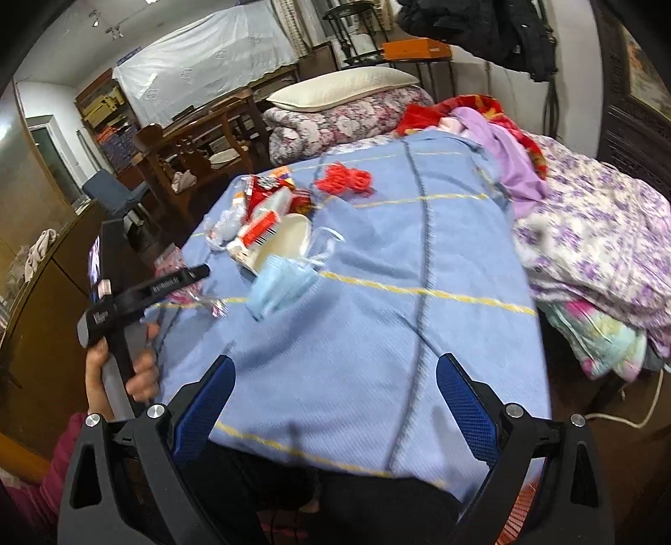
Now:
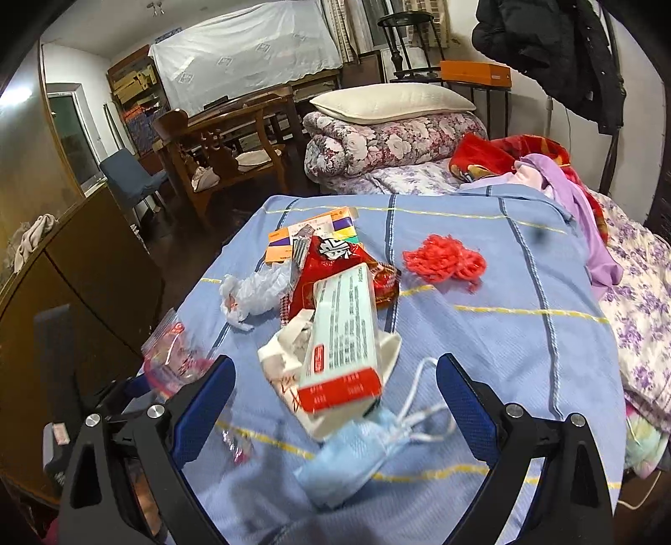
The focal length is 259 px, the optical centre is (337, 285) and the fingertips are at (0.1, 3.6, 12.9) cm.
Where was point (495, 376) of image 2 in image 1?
[377, 234]
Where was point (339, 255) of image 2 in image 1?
[271, 186]
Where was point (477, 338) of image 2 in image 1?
[366, 218]
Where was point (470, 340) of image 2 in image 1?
[360, 220]
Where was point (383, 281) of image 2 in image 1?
[301, 198]
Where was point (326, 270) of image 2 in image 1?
[265, 196]
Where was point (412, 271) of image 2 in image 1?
[320, 189]
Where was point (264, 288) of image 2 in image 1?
[231, 217]
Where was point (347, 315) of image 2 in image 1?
[272, 211]
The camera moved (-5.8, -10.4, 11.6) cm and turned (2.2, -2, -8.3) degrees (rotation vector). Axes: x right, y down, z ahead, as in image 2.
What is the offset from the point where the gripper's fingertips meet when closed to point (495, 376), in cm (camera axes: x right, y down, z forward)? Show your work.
Match in image 1: (377, 234)
Lens distortion: too large to triangulate
Estimated depth ≈ 15.3 cm
Right of the camera ≈ 11.4 cm
Down from the camera ≈ 6.5 cm
From the fingertips = (right, down, depth) − fingertips = (11.4, 6.5, 15.3) − (0.1, 3.6, 12.9) = (11.3, 2.9, 2.4) cm
Between the fingers? no
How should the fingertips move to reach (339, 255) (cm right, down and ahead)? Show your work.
Match in image 1: (271, 186)
Lens distortion: too large to triangulate
Estimated depth ≈ 20.1 cm
Right of the camera = (x − centre x) × depth ÷ focal length = (339 − 337) × 20.1 ÷ 259 = 0.2 cm
Down from the camera = (y − centre y) × depth ÷ focal length = (255 − 285) × 20.1 ÷ 259 = -2.3 cm
From the fingertips = (right, down, depth) − fingertips = (0.2, -2.3, 20.1) − (0.1, 3.6, 12.9) = (0.1, -5.9, 7.2) cm
Between the fingers? no
